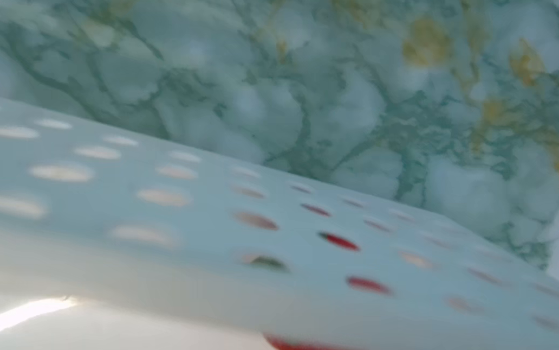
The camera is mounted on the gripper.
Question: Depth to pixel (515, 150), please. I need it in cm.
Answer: About 13.3 cm.

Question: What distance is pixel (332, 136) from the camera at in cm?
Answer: It's 11.9 cm away.

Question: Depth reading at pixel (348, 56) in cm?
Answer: 11.4 cm from the camera.

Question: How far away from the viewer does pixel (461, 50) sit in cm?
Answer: Approximately 12.1 cm.

